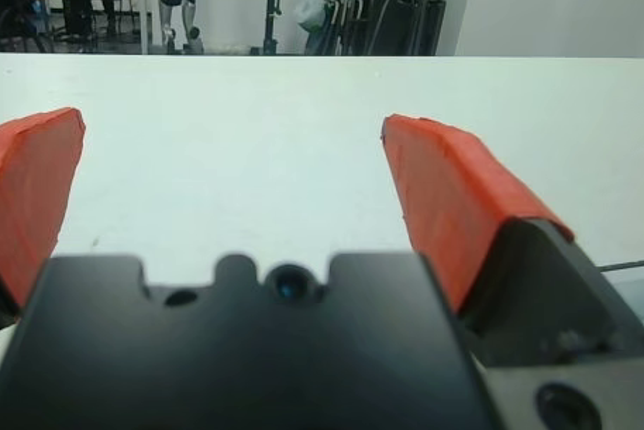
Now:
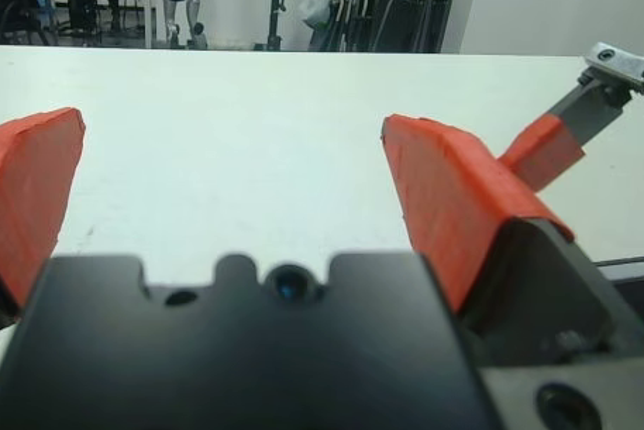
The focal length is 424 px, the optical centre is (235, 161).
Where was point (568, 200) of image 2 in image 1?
[569, 202]
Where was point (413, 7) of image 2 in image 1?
[408, 10]
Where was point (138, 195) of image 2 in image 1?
[138, 199]
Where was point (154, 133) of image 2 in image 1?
[152, 137]
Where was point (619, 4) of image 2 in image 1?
[612, 4]
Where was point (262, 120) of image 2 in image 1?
[261, 123]
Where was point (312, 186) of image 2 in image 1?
[311, 188]
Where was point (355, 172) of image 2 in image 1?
[355, 174]
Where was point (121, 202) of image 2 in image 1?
[121, 206]
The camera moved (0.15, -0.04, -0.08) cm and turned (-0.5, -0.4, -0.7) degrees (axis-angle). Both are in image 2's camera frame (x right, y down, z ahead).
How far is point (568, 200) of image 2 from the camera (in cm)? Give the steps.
Match in image 1: (569, 202)
Lens distortion: small
With the camera's turn undone = (569, 202) rotated by (0.5, 0.4, 0.7) degrees = (573, 203)
Shift in x = 573 − 568 = 5 px, too small to triangulate
Depth ≈ 31.3 cm
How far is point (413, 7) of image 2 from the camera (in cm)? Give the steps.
Match in image 1: (408, 10)
Lens distortion: small
With the camera's turn undone = (408, 10) rotated by (0.5, 0.4, 0.7) degrees = (414, 8)
Shift in x = 414 − 413 = 1 px, too small to triangulate
Depth ≈ 151.5 cm
